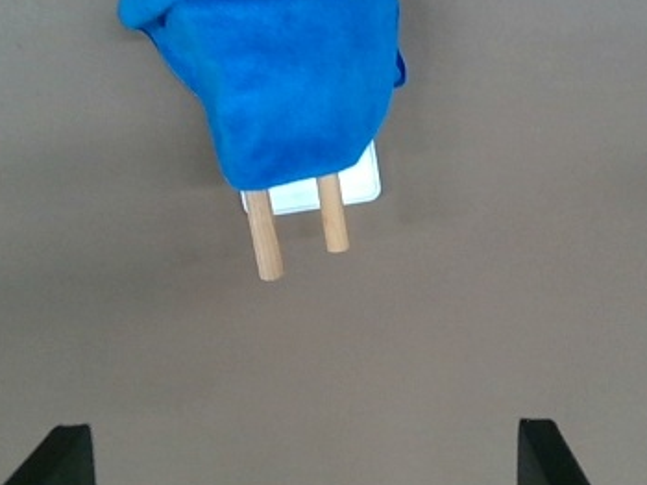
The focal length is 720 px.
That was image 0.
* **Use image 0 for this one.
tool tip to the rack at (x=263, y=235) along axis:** 26.4 cm
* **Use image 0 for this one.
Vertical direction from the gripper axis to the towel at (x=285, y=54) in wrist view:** Up
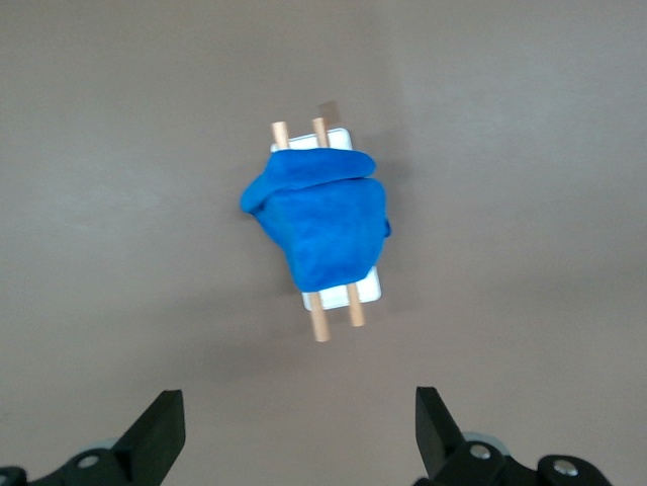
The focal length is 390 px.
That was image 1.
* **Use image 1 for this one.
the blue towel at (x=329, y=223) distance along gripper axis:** 26.3 cm
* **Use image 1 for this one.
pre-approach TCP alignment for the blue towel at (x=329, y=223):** Right: 1.3 cm; up: 6.5 cm
